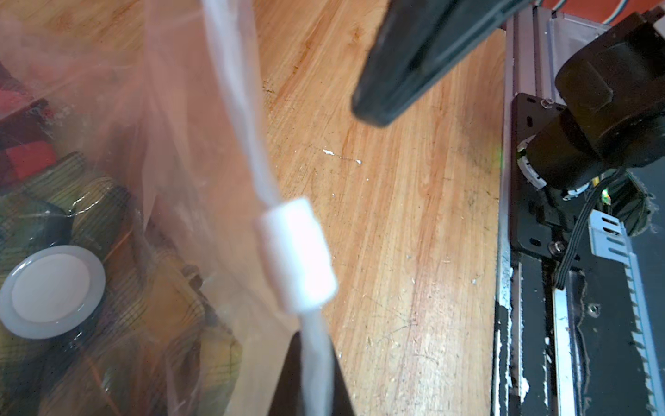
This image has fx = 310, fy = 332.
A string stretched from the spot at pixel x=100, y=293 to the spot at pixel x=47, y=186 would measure 104 mm.
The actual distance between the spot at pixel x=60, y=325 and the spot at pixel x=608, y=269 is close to 460 mm.
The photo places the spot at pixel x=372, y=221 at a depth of 304 mm.
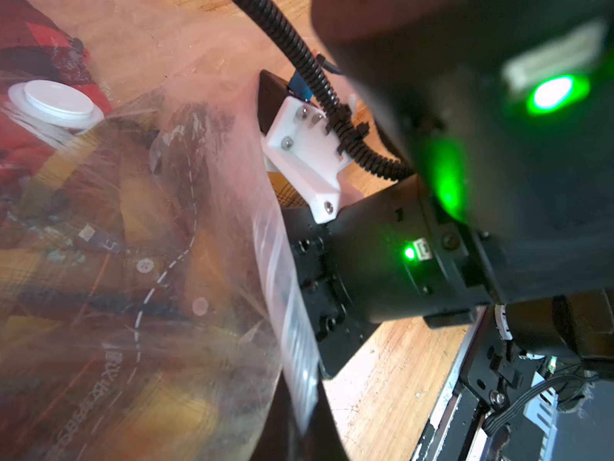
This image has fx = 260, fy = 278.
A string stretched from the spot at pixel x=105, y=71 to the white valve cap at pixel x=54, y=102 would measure 82 mm.
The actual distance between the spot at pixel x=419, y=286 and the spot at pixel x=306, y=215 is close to 58 mm.
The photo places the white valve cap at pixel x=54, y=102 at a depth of 223 mm.
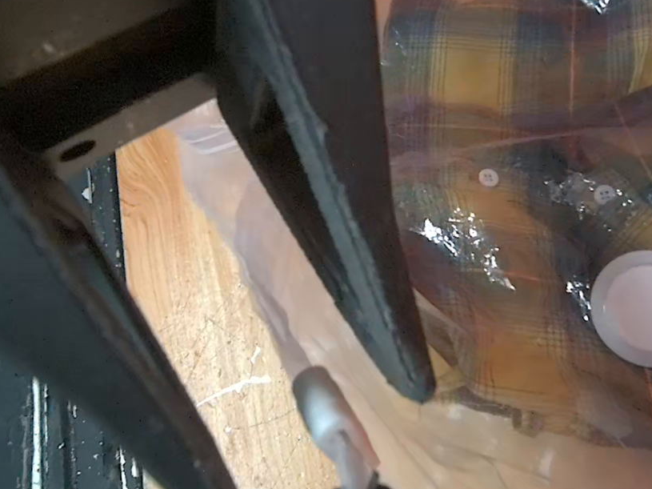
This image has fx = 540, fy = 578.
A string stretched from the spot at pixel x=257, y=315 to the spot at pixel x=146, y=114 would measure 275 mm.
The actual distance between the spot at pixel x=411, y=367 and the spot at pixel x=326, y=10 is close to 61 mm.
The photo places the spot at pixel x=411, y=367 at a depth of 102 mm.
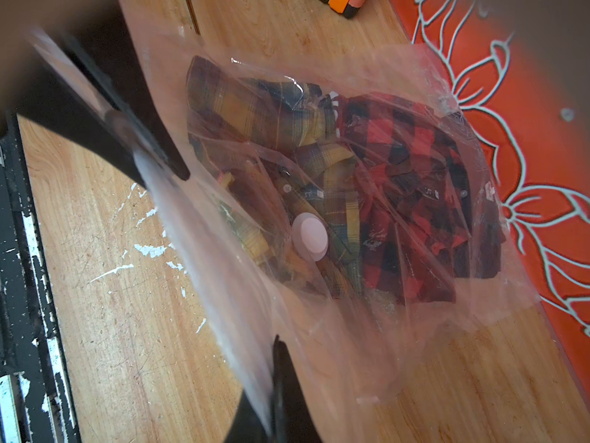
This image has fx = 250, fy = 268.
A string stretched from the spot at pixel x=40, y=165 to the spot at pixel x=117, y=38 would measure 349 mm.
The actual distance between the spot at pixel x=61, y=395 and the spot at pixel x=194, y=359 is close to 144 mm.
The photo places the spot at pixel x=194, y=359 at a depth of 303 mm.
